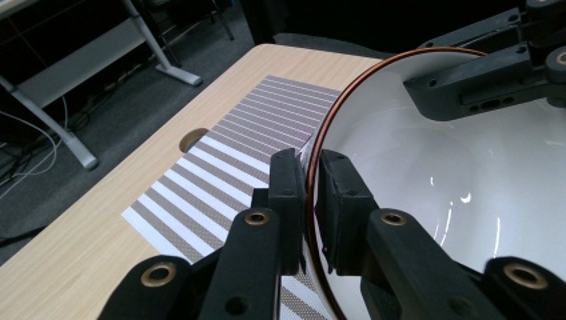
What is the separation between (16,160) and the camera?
177.6 cm

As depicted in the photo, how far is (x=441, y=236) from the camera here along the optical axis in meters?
0.15

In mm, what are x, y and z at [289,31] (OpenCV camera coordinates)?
(31, -669, 1497)

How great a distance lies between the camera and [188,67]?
2.04 m

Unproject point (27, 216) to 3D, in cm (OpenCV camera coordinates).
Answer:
(-125.9, 27.9, 141.6)

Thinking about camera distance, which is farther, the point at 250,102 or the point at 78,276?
the point at 250,102

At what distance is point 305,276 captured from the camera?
0.25 metres

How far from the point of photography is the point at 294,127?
1.253 feet

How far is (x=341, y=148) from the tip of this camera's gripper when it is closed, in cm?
2.7

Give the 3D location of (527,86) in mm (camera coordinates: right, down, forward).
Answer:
(81, -25, 95)

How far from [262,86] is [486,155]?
372 millimetres

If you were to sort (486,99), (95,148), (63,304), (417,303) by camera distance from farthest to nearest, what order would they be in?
(95,148) > (63,304) > (486,99) > (417,303)

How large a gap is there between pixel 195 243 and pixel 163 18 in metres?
2.46

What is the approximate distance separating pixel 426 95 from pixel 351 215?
6.0 centimetres

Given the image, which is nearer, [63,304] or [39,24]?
[63,304]

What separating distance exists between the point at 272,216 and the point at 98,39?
6.709 ft

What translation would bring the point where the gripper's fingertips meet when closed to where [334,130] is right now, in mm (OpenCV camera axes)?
(11, -20, 5)

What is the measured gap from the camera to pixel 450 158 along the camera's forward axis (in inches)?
5.66

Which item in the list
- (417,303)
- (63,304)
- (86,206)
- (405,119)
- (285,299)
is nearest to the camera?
(417,303)

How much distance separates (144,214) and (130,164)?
0.11 meters

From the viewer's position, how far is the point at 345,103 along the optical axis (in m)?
0.11

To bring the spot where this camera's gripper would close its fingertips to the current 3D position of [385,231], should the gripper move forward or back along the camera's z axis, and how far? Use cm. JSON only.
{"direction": "back", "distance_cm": 5.2}

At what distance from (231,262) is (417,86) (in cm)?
8.9

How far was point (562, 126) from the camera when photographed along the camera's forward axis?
109mm

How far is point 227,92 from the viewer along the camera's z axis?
48.0cm

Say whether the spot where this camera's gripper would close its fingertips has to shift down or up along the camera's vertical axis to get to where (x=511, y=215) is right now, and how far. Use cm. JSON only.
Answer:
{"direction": "down", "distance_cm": 2.0}

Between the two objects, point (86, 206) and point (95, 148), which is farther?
point (95, 148)
